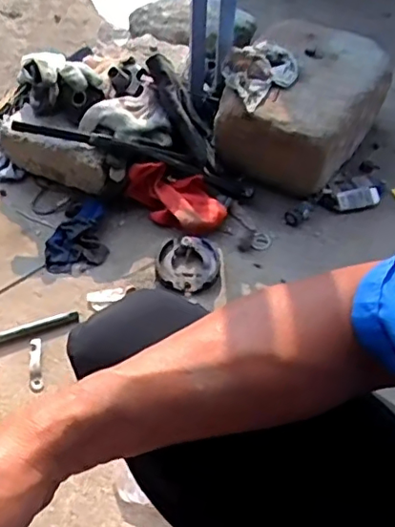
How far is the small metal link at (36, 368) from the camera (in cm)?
81.3
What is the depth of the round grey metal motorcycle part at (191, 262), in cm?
89.0
